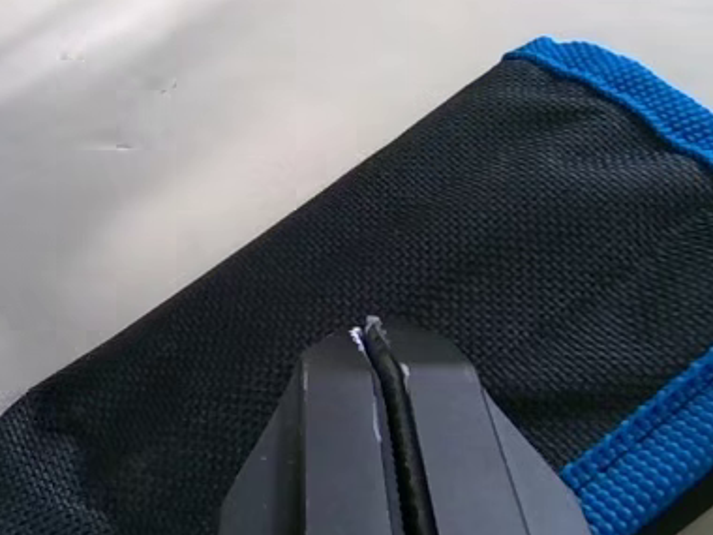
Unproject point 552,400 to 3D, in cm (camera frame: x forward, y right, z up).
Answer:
(10.0, 2.6, -1.8)

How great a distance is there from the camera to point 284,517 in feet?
0.208

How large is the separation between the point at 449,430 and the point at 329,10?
4.99 inches

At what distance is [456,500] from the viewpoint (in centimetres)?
6.3

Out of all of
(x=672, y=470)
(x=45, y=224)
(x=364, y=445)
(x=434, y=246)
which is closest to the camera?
(x=364, y=445)

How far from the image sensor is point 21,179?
0.540 feet

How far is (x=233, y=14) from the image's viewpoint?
17.8 cm

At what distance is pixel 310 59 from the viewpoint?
164 millimetres

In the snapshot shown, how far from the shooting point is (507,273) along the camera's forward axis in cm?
11.5

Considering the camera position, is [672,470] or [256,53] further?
[256,53]

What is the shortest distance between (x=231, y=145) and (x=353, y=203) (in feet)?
0.121

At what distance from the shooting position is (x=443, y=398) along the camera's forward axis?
0.244 feet

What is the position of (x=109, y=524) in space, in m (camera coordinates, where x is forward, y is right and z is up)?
(0.102, -0.035, -0.037)

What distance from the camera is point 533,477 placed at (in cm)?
6.6

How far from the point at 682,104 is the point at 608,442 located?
6.4 cm

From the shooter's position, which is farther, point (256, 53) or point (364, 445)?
point (256, 53)

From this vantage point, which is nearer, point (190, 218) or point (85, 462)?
point (85, 462)

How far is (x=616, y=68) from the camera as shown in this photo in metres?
0.135

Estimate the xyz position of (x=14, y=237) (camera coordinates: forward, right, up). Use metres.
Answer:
(0.155, -0.075, 0.007)

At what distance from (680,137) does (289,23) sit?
0.091 m

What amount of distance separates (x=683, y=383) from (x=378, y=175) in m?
0.063

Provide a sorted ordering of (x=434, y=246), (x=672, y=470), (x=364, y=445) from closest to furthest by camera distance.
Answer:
(x=364, y=445) → (x=672, y=470) → (x=434, y=246)

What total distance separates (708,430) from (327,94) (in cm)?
9.8
